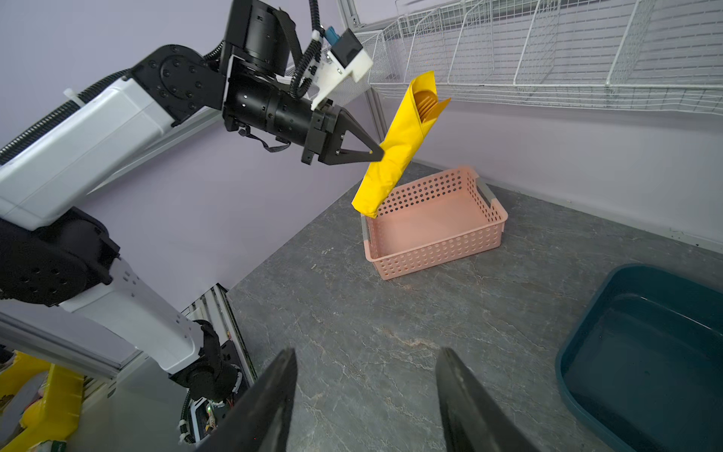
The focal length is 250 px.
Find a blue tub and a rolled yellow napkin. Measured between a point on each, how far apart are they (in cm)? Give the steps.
Blue tub: pixel (579, 344), depth ~ 37.5 cm
Rolled yellow napkin: pixel (402, 132), depth ~ 34.4 cm
Gap across the image ~ 39.0 cm
Depth gap = 37.5 - 34.4 = 3.1 cm
Distance = sqrt(gap across the image**2 + depth gap**2) = sqrt(39.0**2 + 3.1**2) = 39.1 cm
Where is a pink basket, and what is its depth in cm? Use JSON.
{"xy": [435, 245], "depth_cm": 51.7}
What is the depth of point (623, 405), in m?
0.33
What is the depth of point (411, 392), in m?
0.42
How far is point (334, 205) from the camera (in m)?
0.86
